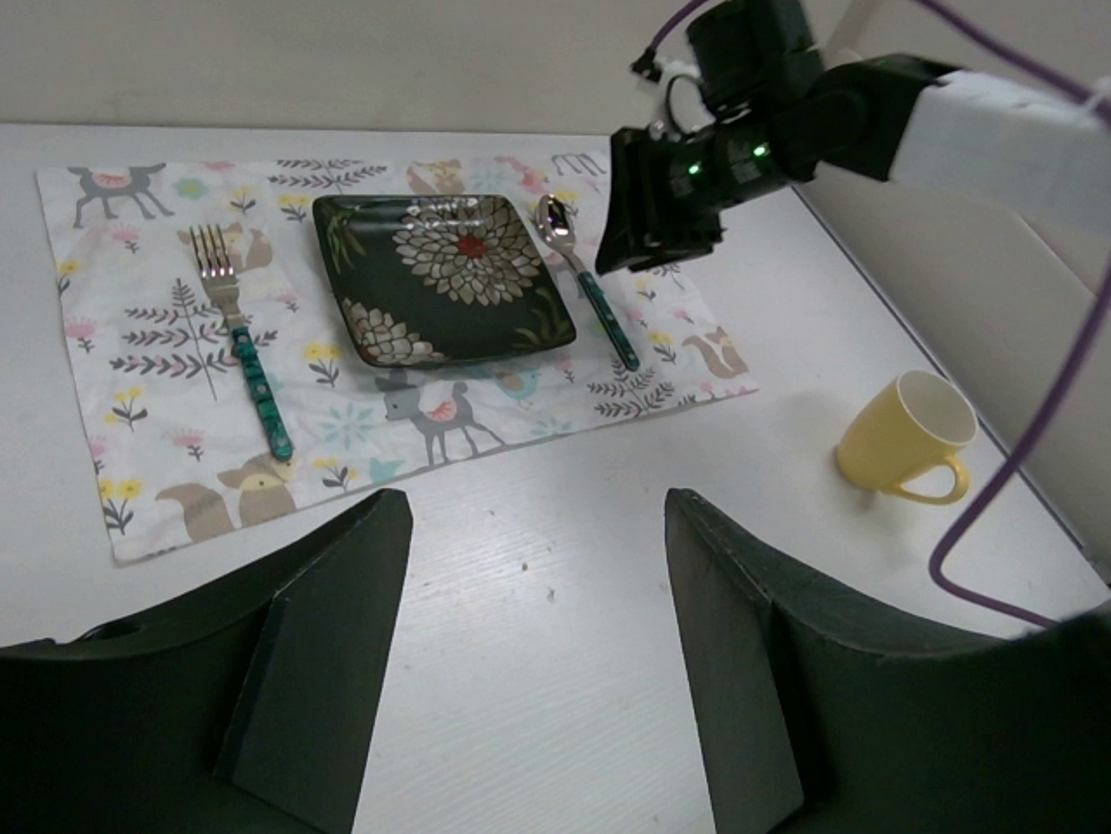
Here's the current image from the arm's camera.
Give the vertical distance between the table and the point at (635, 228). ~4.7 inches
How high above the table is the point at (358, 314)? ~0.7 inches
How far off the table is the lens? ~17.3 inches
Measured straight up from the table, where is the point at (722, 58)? ~10.2 inches
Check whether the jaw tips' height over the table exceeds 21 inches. no
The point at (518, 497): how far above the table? ~0.0 inches
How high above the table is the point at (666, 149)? ~7.0 inches
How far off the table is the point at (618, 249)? ~3.5 inches
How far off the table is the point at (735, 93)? ~9.8 inches
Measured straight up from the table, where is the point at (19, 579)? ~0.0 inches
